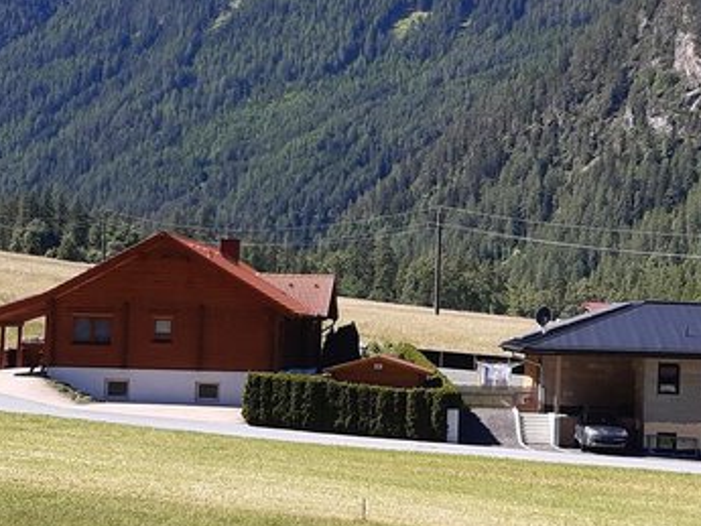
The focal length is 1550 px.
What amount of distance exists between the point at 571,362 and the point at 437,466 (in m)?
16.1

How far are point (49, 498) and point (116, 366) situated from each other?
41.1 m

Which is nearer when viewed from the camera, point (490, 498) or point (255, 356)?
point (490, 498)

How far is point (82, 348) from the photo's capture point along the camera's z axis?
78.6 m

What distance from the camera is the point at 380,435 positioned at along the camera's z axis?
63732mm

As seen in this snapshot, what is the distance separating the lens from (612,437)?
62834 mm

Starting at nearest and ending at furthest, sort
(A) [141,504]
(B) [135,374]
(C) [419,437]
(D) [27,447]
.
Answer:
(A) [141,504] < (D) [27,447] < (C) [419,437] < (B) [135,374]

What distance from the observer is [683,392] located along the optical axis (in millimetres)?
63974

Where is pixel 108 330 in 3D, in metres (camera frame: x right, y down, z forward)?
(-11.56, 3.30, 78.84)

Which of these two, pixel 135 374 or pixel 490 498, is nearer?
pixel 490 498

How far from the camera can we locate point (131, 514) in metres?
35.2

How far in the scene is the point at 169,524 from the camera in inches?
1335

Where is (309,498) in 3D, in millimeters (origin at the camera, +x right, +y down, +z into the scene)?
(-1015, 6169, 41237)

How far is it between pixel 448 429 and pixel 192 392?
18.0 meters

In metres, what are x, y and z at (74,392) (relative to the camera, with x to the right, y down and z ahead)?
(-12.34, 5.95, 73.79)

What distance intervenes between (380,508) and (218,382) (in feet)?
126

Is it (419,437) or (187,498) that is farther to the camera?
(419,437)

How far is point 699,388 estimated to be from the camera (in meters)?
63.9

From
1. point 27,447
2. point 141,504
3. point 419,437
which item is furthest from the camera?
point 419,437

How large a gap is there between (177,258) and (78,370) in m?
7.22

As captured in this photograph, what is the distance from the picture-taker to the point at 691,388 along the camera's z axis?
6392 centimetres

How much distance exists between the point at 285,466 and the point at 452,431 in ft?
51.0

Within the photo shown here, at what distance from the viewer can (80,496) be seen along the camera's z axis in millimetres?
38269
